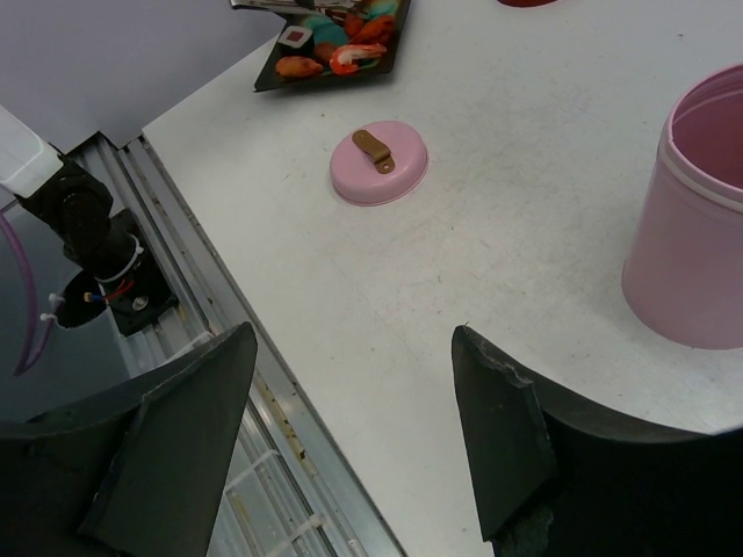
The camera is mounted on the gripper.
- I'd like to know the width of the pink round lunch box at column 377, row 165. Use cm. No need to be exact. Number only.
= 10
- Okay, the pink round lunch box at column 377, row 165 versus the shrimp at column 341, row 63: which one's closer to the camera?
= pink round lunch box
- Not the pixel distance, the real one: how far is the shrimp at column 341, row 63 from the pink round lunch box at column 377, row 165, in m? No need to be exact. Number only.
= 0.20
